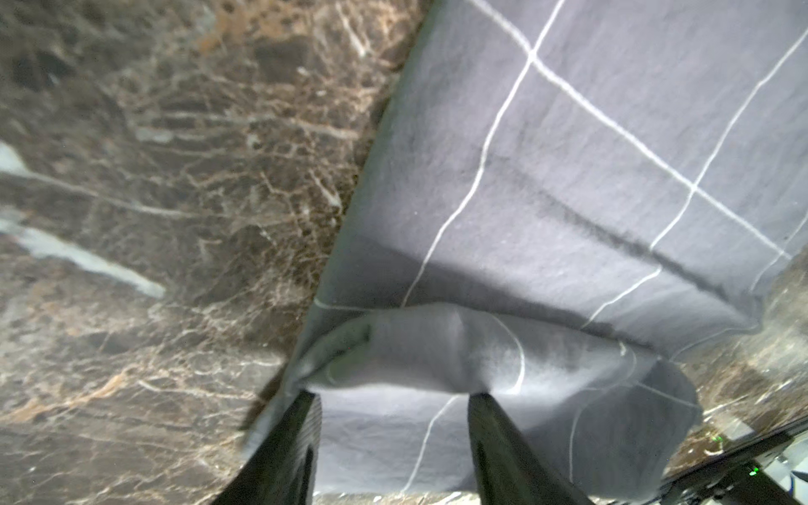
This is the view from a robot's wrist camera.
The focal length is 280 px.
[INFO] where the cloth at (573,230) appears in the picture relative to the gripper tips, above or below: above
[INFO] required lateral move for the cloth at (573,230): right
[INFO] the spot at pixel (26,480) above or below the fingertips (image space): below
